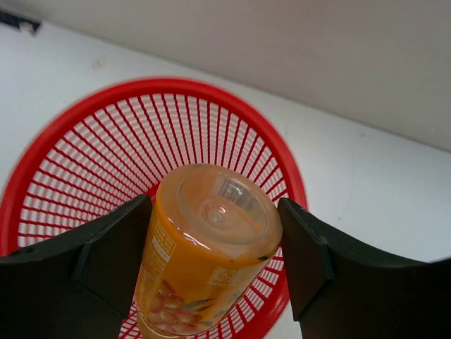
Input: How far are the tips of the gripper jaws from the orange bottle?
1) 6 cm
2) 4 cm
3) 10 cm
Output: 2
